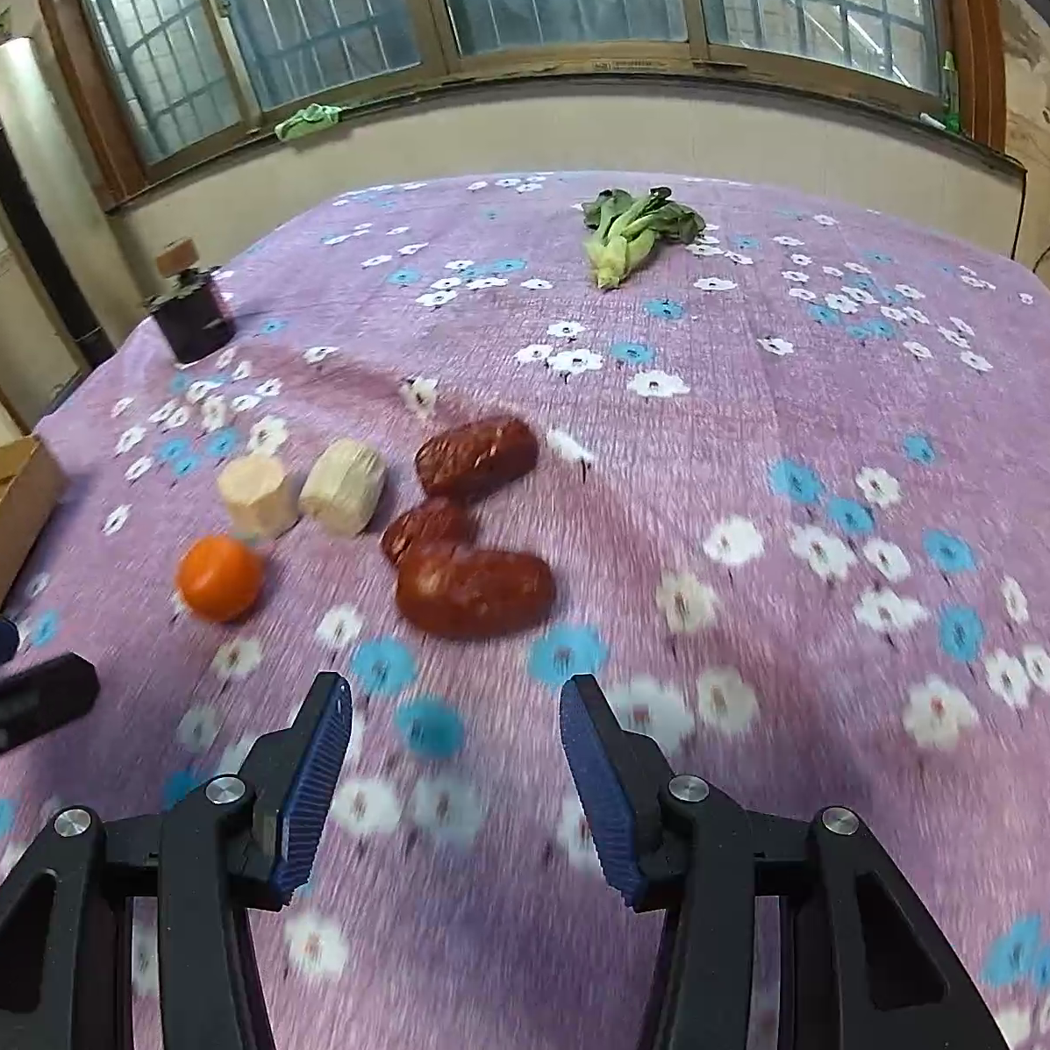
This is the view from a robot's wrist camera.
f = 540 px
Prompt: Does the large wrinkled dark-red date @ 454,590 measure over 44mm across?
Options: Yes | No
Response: No

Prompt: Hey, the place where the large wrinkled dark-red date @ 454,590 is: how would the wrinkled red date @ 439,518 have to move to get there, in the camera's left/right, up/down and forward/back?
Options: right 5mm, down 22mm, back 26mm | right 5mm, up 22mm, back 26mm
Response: right 5mm, down 22mm, back 26mm

